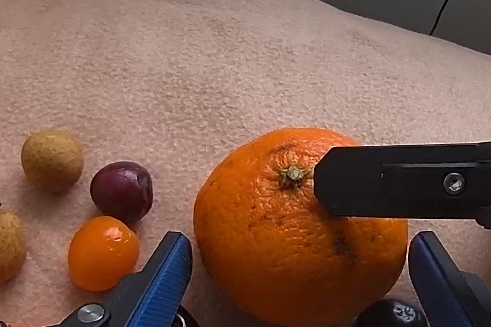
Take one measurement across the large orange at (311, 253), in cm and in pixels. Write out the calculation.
True size ≈ 6.4 cm
Endpoints: (243, 144), (351, 318)
Apparent size = √((351 - 243)² + (318 - 144)²) = 205 px
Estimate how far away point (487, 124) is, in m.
0.25
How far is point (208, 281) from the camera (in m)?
0.13
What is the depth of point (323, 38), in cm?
23.8
